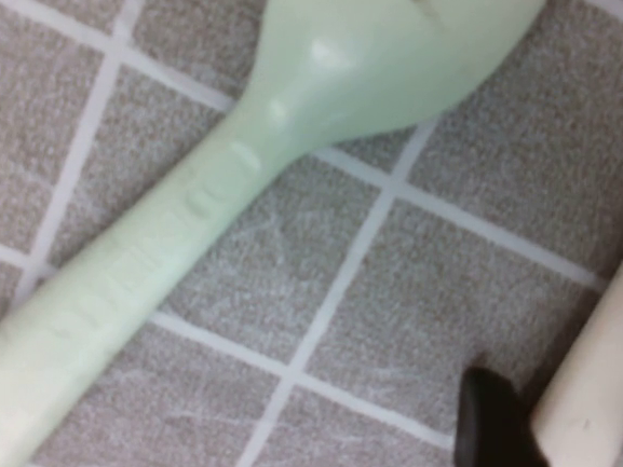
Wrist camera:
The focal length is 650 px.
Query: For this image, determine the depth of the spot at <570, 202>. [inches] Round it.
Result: Roughly 4 inches.
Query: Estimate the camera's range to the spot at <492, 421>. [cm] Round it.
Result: I'd estimate 9 centimetres.
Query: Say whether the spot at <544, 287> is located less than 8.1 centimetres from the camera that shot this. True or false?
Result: False
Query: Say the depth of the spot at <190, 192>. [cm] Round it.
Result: Estimated at 11 centimetres.
